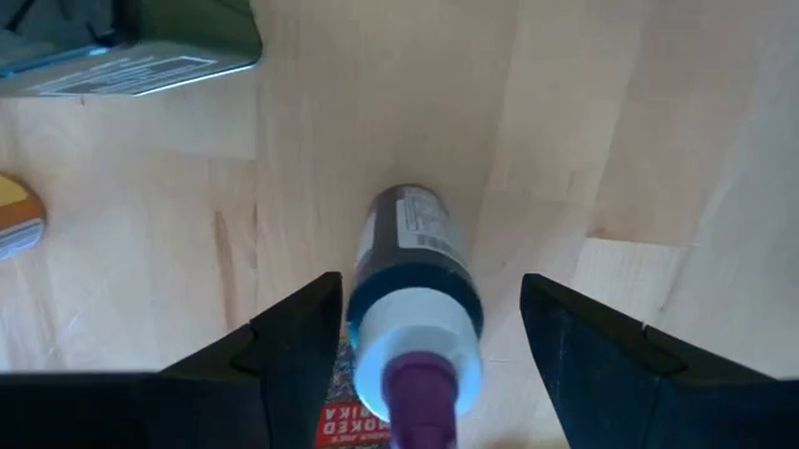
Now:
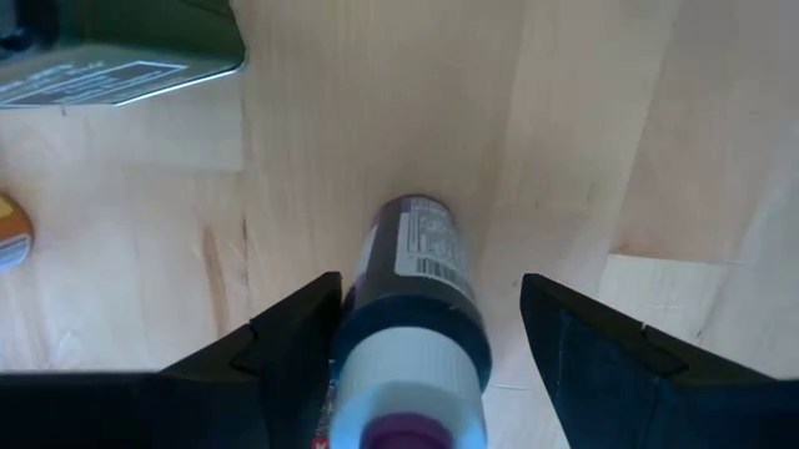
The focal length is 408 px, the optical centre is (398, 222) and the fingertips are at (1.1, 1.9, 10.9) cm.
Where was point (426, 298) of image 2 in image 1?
[427, 264]
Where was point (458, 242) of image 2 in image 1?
[450, 224]
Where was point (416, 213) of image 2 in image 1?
[410, 200]
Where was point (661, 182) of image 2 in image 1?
[630, 174]
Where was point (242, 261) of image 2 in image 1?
[252, 245]
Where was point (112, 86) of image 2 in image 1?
[147, 78]
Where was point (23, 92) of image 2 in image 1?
[73, 82]
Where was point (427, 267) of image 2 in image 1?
[426, 241]
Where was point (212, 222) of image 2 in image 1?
[223, 209]
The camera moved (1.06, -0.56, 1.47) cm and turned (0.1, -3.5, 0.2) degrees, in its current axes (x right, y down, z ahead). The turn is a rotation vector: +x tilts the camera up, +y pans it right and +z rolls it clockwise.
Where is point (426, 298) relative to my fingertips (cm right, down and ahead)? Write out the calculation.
In image 1: (427, 264)
Lens distortion: small
With the camera's turn undone = (427, 264) rotated by (-0.1, 3.5, -0.2) degrees = (452, 265)
Shift in y = 265 − 298 = -33 px
Pixels from centre = 265 − 222 = 43 px
Depth = (focal length × move down − pixels from centre × move ahead) ÷ shift = (408 × (-0.56) − 43 × 1.47) ÷ (-33) = (-228.48 − 63.21) ÷ (-33) = -291.69 ÷ (-33) = 8.8 cm
Right of the camera = (x − centre x) × depth ÷ focal length = (426 − 398) × 8.8 ÷ 408 = 0.6 cm
Down from the camera = (y − centre y) × depth ÷ focal length = (298 − 222) × 8.8 ÷ 408 = 1.6 cm
Offset = (right, down, depth) − fingertips = (0.6, 1.6, 8.8) − (1.1, 1.9, 10.9) = (-0.5, -0.3, -2.1) cm
Between the fingers? yes
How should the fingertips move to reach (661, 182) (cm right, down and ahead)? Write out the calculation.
In image 1: (630, 174)
Lens distortion: small
With the camera's turn undone = (630, 174) rotated by (-0.1, 3.5, -0.2) degrees = (664, 172)
Shift in y = 172 − 182 = -10 px
Pixels from centre = 172 − 222 = -50 px
Depth = (focal length × move down − pixels from centre × move ahead) ÷ shift = (408 × (-0.56) − (-50) × 1.47) ÷ (-10) = (-228.48 − (-73.5)) ÷ (-10) = -154.98 ÷ (-10) = 15.5 cm
Right of the camera = (x − centre x) × depth ÷ focal length = (661 − 398) × 15.5 ÷ 408 = 10.0 cm
Down from the camera = (y − centre y) × depth ÷ focal length = (182 − 222) × 15.5 ÷ 408 = -1.5 cm
Offset = (right, down, depth) − fingertips = (10.0, -1.5, 15.5) − (1.1, 1.9, 10.9) = (8.9, -3.4, 4.6) cm
Between the fingers? no
